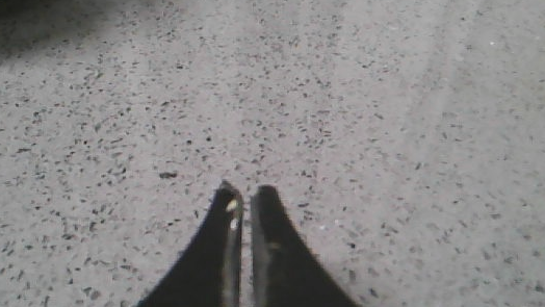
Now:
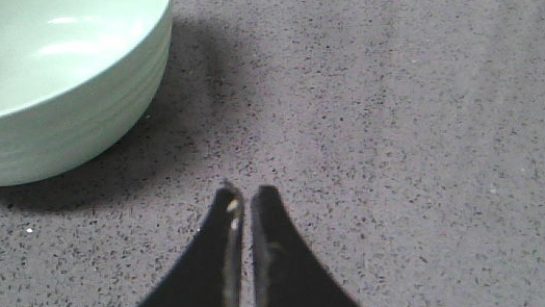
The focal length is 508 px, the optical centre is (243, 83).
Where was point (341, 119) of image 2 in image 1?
out of view
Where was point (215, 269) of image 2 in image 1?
on the gripper
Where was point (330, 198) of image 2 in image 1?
[267, 63]
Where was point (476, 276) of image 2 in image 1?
[443, 132]
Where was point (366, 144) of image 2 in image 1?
[313, 19]
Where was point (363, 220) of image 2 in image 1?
[306, 82]
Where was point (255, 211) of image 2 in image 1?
on the gripper
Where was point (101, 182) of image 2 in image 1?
out of view
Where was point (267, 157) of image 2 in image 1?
[194, 27]
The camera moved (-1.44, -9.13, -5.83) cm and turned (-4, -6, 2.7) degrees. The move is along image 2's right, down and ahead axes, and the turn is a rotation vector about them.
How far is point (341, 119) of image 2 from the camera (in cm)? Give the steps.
Match in image 1: out of view, so can't triangulate
Depth by eye ≈ 33.3 cm
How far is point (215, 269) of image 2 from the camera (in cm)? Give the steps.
Match in image 1: it moves with the camera, so can't triangulate
Depth by eye ≈ 8.0 cm
